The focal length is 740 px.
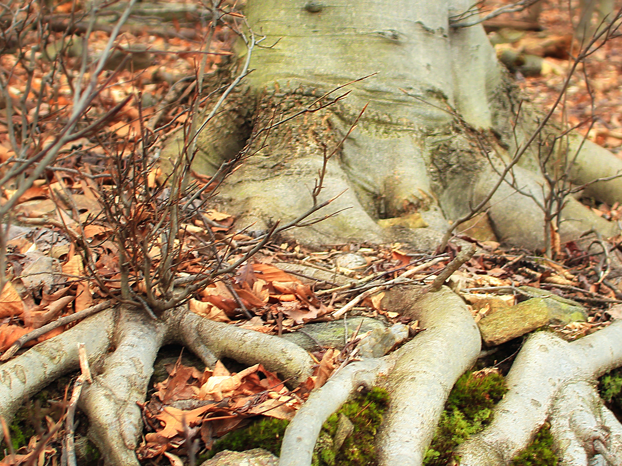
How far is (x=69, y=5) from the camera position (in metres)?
7.62

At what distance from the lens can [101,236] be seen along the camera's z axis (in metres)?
2.54

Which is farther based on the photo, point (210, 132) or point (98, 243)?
point (210, 132)

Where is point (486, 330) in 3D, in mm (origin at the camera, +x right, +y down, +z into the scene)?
(608, 336, 2539)

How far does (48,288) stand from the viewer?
8.57ft

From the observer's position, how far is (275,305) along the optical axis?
260 centimetres

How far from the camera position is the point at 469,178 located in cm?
353

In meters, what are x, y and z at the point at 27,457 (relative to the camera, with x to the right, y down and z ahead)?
(-0.74, 0.59, 2.00)

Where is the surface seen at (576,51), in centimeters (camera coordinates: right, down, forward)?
(222, -152, 606)

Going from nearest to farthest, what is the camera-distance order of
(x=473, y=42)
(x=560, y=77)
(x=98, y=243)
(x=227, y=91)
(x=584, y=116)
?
(x=227, y=91)
(x=98, y=243)
(x=473, y=42)
(x=584, y=116)
(x=560, y=77)

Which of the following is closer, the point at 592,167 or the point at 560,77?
the point at 592,167

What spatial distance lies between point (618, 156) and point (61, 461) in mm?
3678

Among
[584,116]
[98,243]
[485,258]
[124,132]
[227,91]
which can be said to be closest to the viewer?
[227,91]

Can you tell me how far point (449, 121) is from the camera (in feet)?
11.7

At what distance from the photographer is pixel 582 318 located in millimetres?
2768

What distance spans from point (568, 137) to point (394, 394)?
7.93 ft

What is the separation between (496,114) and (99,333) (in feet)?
8.02

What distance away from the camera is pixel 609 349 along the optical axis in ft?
8.40

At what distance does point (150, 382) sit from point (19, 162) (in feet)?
3.17

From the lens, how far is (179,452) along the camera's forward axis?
6.83ft

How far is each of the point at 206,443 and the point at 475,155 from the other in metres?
2.05

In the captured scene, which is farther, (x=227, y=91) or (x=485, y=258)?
(x=485, y=258)

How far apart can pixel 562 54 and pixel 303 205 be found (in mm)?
6473
